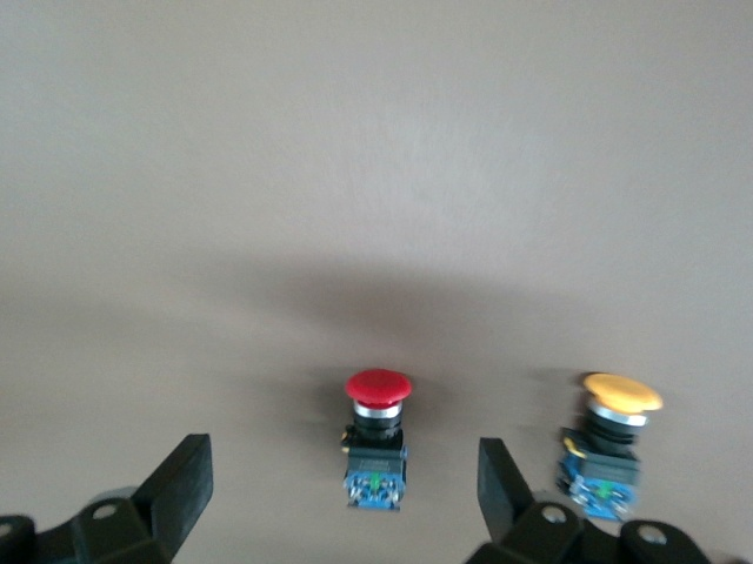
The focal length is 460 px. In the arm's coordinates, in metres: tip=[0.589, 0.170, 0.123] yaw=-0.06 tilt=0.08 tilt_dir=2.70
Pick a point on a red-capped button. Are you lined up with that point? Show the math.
Red-capped button: pixel (378, 388)
Going straight down, the gripper lands at: (374, 360)
Offset right in the picture ≈ 0.004 m
Offset up in the picture ≈ -0.011 m
Picture right, in the arm's axes = (cos(yaw), sin(yaw)) = (cos(-0.06), sin(-0.06)) = (0.998, -0.060)
Picture up, in the arm's axes = (-sin(yaw), cos(yaw)) = (0.060, 0.998)
Move = offset right × picture right + offset up × picture up = 0.004 × (0.998, -0.060) + (-0.011) × (0.060, 0.998) = (0.003, -0.011) m
Goal = tip + move = (0.589, 0.170) + (0.003, -0.011) = (0.592, 0.159) m
Distance to move = √(0.003² + (-0.011)²) = 0.011 m
Lined up (within 0.02 m)? 0.011 < 0.02, so yes
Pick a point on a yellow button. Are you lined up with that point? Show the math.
Yellow button: pixel (620, 394)
Going straight down, the gripper lands at: (374, 360)
Offset right in the picture ≈ 0.141 m
Offset up in the picture ≈ -0.013 m
Picture right, in the arm's axes = (cos(yaw), sin(yaw)) = (cos(-0.06), sin(-0.06)) = (0.998, -0.060)
Picture up, in the arm's axes = (-sin(yaw), cos(yaw)) = (0.060, 0.998)
Move = offset right × picture right + offset up × picture up = 0.141 × (0.998, -0.060) + (-0.013) × (0.060, 0.998) = (0.140, -0.021) m
Goal = tip + move = (0.589, 0.170) + (0.140, -0.021) = (0.729, 0.149) m
Distance to move = √(0.140² + (-0.021)²) = 0.142 m
Lined up (within 0.02 m)? 0.142 ≥ 0.02, so no
